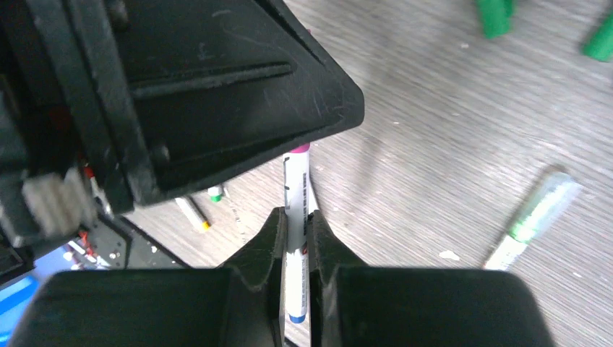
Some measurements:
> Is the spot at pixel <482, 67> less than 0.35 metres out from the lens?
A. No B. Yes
B
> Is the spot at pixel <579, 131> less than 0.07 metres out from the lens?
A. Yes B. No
B
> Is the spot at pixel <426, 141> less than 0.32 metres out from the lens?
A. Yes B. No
A
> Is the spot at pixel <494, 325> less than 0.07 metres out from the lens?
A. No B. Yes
B
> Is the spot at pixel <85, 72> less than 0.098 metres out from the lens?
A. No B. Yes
B
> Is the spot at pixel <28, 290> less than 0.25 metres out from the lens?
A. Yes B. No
B
